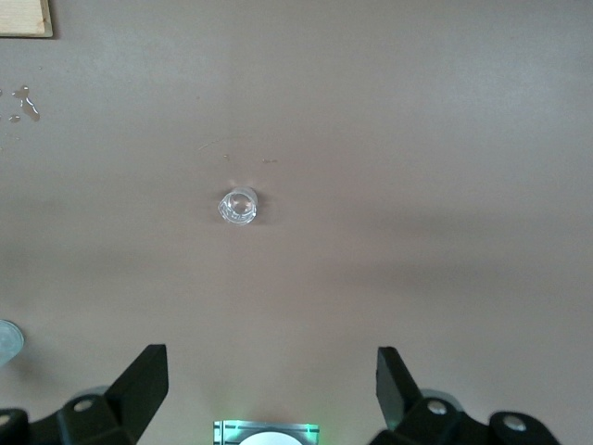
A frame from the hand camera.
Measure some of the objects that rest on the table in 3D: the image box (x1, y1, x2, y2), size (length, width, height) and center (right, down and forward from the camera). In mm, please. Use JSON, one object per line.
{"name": "small clear glass", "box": [219, 186, 258, 225], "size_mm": [56, 55, 44], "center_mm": [-84, -21, 533]}

